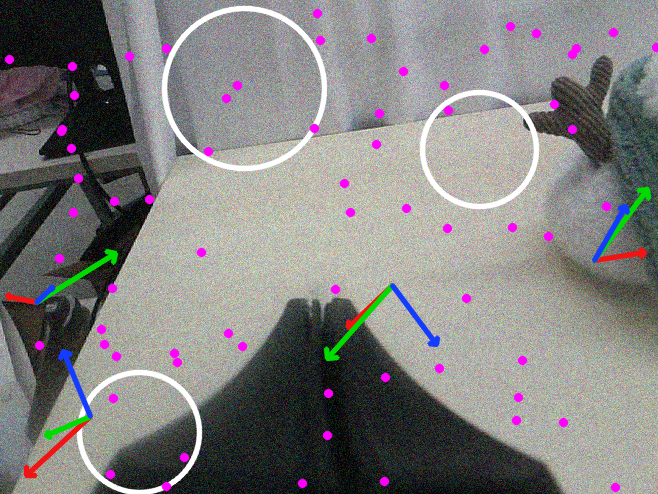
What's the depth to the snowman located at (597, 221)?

33.5 centimeters

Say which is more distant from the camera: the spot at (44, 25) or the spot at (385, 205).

the spot at (44, 25)

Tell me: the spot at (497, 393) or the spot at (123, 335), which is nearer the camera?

the spot at (497, 393)

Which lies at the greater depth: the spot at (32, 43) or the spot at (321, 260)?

the spot at (32, 43)

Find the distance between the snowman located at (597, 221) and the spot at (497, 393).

13.1 centimeters

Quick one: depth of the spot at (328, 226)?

49.0 centimeters

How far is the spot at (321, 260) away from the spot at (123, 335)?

17.3 centimeters

